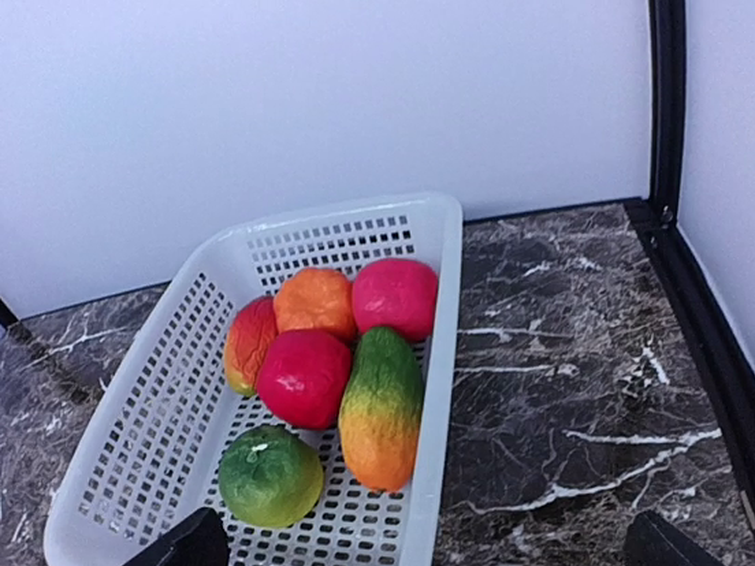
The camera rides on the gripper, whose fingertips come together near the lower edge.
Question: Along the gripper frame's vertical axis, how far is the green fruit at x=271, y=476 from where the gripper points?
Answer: down: 5.1 inches

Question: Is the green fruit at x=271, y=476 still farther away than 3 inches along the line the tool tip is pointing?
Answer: yes

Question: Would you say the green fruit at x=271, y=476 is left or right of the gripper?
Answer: left

